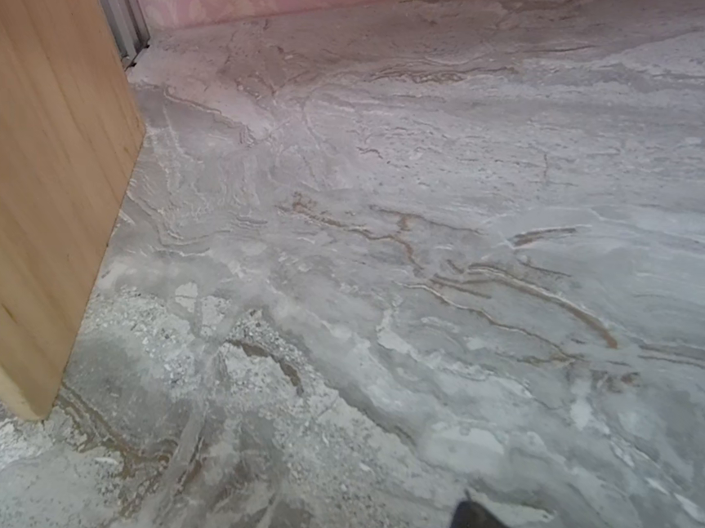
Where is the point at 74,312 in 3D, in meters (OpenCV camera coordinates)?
(-0.128, 0.023, 0.235)

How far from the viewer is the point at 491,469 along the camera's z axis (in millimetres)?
194

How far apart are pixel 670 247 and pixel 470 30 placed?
0.178 metres

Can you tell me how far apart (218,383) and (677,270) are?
0.548 feet

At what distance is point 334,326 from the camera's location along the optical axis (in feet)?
0.759

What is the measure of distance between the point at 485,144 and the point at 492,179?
0.081 ft

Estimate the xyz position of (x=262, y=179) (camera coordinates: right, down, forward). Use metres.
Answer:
(-0.049, -0.043, 0.296)

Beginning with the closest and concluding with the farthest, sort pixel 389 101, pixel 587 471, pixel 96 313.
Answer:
pixel 587 471 < pixel 96 313 < pixel 389 101

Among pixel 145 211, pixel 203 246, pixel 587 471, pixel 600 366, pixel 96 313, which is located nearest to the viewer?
pixel 587 471

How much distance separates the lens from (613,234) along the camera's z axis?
251 millimetres

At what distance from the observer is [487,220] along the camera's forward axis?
0.856ft

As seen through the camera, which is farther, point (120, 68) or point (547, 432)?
point (120, 68)

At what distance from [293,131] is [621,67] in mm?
161

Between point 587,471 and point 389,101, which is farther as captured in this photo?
point 389,101

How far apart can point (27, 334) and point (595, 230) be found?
226 mm

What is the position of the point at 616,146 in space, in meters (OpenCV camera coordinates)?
(0.107, -0.049, 0.283)

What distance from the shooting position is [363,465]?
195 millimetres

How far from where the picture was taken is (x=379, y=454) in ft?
0.648

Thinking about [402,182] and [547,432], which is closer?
[547,432]

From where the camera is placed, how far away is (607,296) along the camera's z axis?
9.16 inches

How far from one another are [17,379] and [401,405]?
14.2 centimetres

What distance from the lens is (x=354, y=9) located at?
0.405 metres

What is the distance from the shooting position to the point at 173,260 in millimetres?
262
